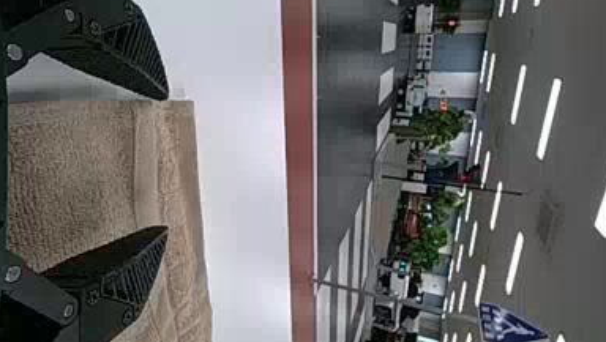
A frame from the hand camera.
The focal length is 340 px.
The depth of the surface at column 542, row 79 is 601.8 cm.
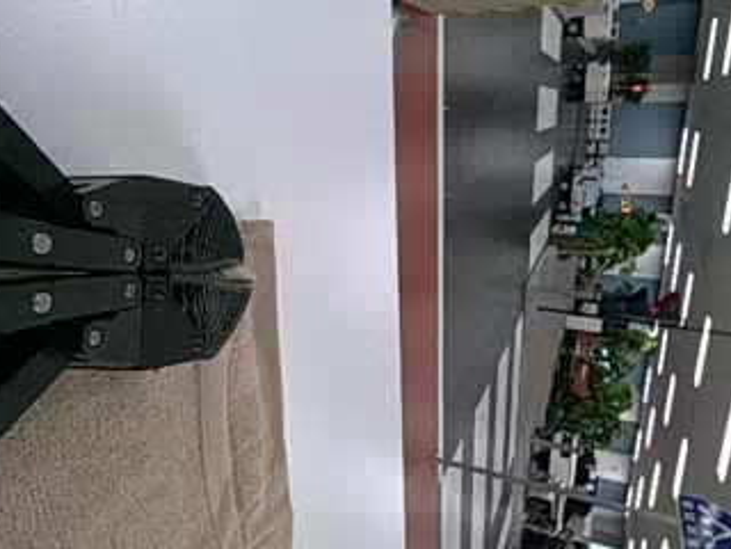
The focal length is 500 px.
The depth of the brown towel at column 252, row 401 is 25.9 cm.
